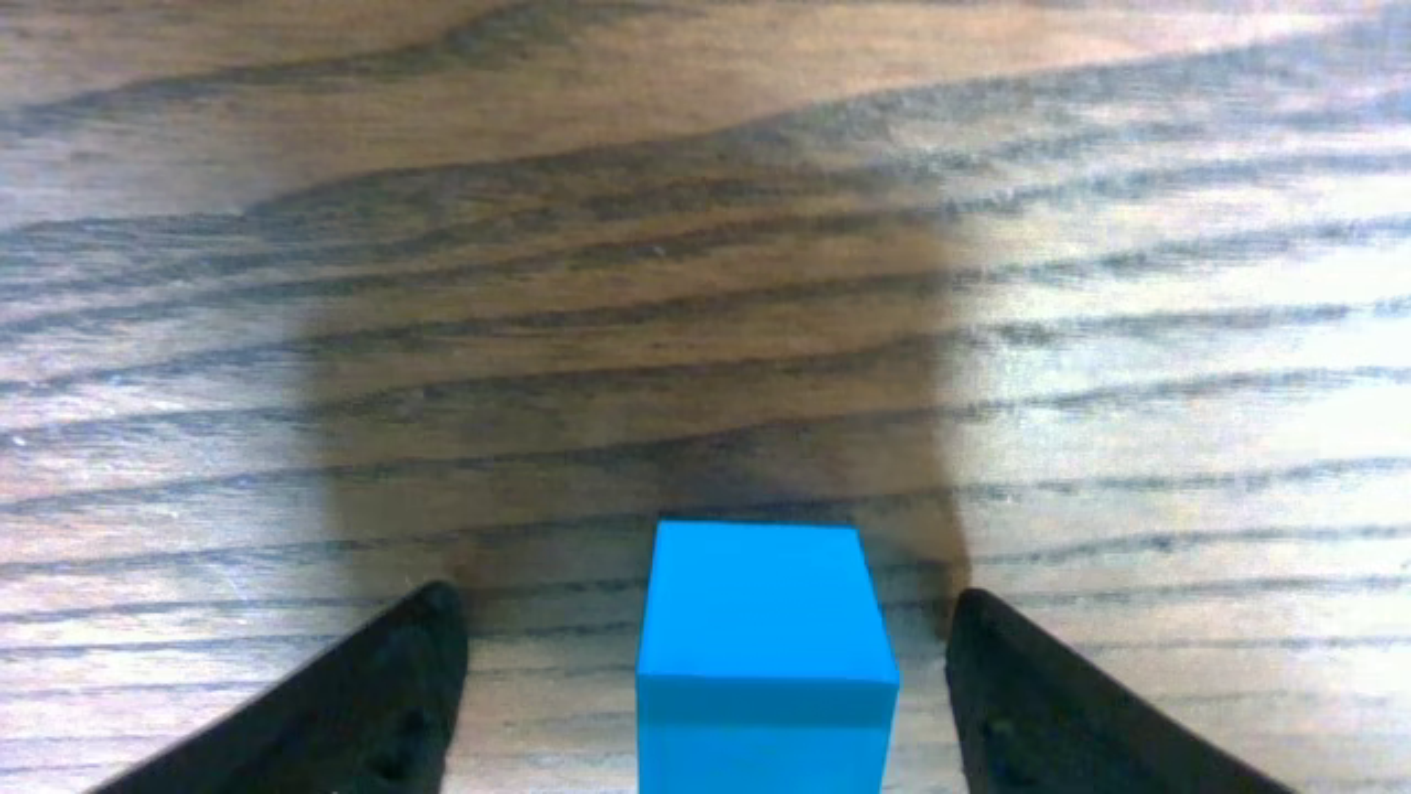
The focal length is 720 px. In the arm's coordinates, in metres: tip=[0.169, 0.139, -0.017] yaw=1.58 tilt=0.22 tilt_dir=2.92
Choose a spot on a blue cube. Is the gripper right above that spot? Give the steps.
Blue cube: pixel (766, 589)
Going straight down, the gripper lands at: (709, 618)
Offset right in the image ~ 0.007 m
Offset up in the image ~ 0.014 m
Image right, in the arm's axes = (cos(yaw), sin(yaw)) = (cos(1.58), sin(1.58)) = (-0.009, 1.000)
Image up, in the arm's axes = (-sin(yaw), cos(yaw)) = (-1.000, -0.009)
Move = offset right * image right + offset up * image up = 0.007 * (-0.009, 1.000) + 0.014 * (-1.000, -0.009) = (-0.014, 0.007) m
New position = tip + move = (0.169, 0.139) + (-0.014, 0.007) = (0.155, 0.146) m
Length of the move = sqrt((-0.014)**2 + 0.007**2) = 0.016 m
Lined up (within 0.02 m)? 0.016 < 0.02, so yes
